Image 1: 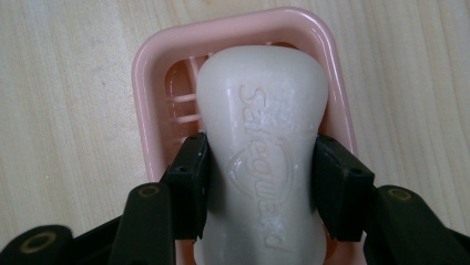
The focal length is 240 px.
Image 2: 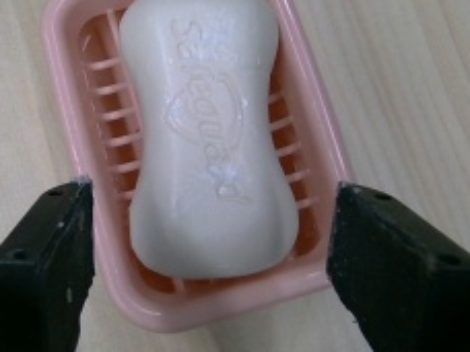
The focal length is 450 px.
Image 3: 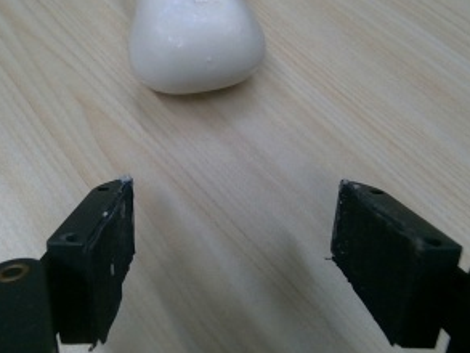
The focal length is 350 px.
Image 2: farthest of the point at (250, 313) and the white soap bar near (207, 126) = The point at (250, 313)
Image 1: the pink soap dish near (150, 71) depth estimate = 9.6 cm
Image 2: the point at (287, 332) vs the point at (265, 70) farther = The point at (287, 332)
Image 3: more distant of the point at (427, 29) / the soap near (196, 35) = The point at (427, 29)
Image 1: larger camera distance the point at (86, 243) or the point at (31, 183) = The point at (31, 183)
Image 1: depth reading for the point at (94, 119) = 13.0 cm
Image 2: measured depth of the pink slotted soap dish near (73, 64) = 14.3 cm
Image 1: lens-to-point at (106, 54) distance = 12.9 cm
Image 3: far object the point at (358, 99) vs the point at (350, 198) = The point at (358, 99)
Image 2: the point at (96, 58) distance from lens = 15.9 cm
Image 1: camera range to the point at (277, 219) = 7.0 cm
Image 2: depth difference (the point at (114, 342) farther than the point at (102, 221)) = 2.5 cm
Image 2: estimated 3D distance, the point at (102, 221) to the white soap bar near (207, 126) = 4.4 cm
